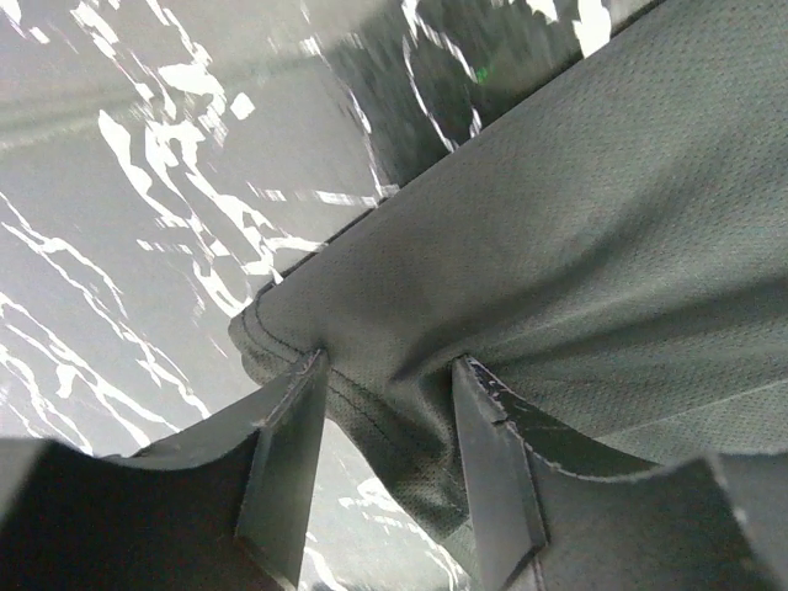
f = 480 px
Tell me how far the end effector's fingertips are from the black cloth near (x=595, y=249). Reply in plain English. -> About 6.8 cm from the black cloth.
